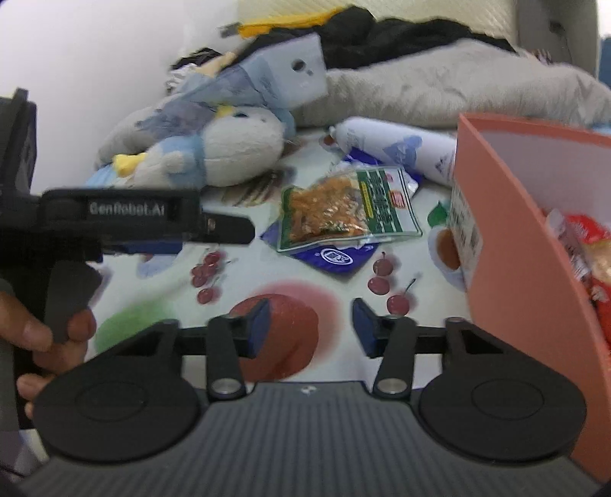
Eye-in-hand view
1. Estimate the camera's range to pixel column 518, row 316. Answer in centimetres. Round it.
11 cm
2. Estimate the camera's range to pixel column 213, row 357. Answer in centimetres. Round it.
7 cm
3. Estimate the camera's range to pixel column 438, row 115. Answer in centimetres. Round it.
40 cm
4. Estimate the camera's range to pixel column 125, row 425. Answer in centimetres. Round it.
4 cm
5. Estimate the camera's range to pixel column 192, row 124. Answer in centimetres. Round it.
37 cm
